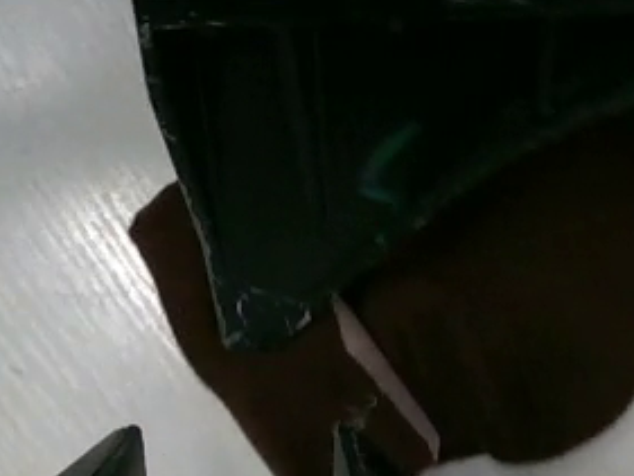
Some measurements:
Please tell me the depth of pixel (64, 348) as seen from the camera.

Roughly 22.1 cm

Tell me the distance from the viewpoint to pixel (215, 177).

Roughly 16.6 cm

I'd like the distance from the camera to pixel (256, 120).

Roughly 15.8 cm

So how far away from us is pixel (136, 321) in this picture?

Roughly 21.9 cm

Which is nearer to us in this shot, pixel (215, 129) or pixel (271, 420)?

Pixel (215, 129)

